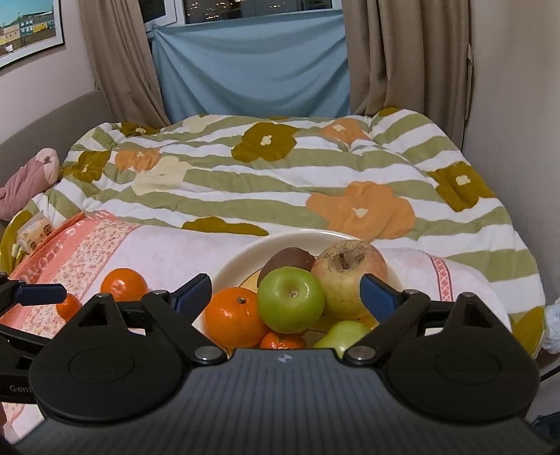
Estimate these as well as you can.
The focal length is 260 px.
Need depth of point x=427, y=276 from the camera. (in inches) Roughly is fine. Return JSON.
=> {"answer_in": 10}
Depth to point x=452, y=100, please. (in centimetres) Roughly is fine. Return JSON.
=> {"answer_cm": 102}
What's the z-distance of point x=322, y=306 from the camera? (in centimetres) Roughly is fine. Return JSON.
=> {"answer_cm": 19}
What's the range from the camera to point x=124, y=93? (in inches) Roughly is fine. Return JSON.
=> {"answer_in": 51}
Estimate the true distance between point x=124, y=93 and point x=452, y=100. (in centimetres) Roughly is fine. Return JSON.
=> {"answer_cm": 189}
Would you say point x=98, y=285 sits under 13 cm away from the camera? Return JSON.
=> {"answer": false}
